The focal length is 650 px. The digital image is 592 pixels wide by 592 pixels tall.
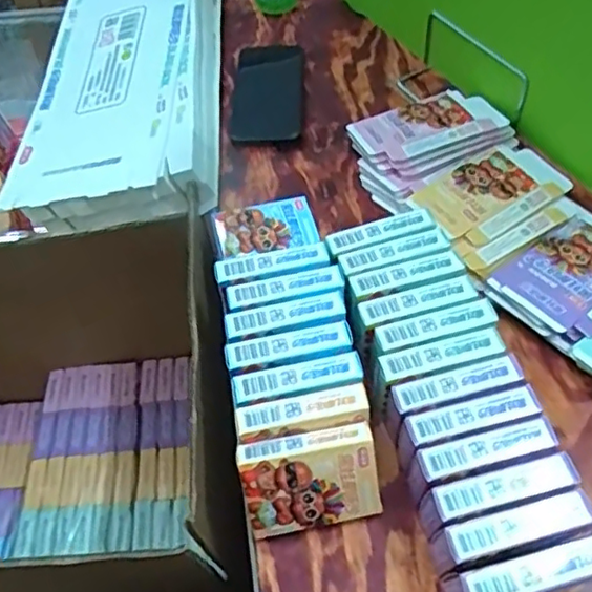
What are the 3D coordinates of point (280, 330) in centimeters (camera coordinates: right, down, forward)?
(-1.1, 2.6, 49.2)

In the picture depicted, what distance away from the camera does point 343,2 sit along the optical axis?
83.6 centimetres

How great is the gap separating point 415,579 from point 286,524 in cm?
9.5

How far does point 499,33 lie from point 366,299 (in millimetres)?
631

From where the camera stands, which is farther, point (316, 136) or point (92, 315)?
point (92, 315)

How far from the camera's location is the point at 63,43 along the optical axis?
0.806 metres

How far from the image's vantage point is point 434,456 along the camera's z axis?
0.431 m

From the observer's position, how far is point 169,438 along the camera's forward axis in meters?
0.861

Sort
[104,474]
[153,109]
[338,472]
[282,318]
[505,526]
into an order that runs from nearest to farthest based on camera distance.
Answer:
[505,526], [338,472], [282,318], [153,109], [104,474]

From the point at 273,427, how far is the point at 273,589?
0.363ft

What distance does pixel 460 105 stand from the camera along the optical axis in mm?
668

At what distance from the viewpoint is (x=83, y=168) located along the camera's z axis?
0.661m

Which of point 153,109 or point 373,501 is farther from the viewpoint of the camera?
point 153,109

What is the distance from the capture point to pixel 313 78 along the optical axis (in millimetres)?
756

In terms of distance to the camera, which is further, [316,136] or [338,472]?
[316,136]

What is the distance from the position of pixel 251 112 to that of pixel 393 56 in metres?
0.186

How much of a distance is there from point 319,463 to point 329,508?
0.039 metres

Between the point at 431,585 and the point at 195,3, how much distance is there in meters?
0.666

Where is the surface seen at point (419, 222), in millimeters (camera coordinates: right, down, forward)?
(103, -62, 539)

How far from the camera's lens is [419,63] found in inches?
29.88

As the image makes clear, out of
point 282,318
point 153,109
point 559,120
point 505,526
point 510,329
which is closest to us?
point 505,526

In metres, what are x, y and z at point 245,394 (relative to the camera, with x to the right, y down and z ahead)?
(-0.036, 0.069, 0.463)

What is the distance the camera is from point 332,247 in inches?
20.93
